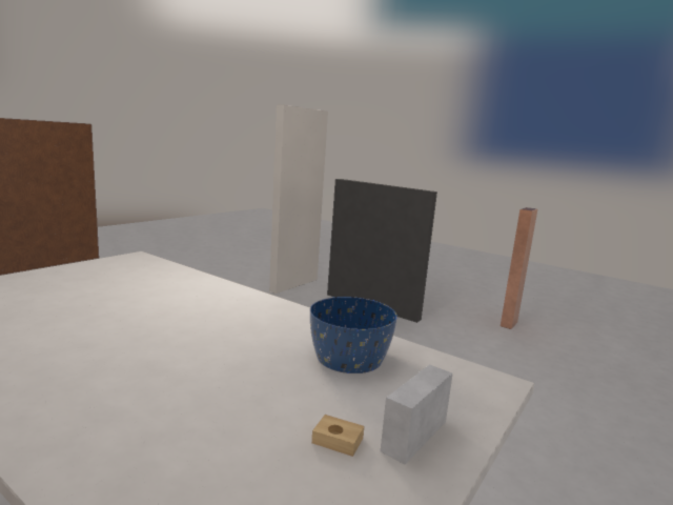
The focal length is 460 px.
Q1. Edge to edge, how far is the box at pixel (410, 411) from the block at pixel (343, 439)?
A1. 0.038 meters

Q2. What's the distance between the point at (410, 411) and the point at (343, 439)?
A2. 0.129 meters

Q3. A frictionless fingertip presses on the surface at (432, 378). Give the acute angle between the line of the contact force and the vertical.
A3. 0 deg

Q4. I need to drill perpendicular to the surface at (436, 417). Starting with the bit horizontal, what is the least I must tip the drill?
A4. 0 deg

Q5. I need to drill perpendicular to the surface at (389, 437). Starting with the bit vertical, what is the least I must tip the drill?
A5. 90 deg

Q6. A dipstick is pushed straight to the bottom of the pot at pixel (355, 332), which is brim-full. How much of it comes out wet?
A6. 0.115 meters

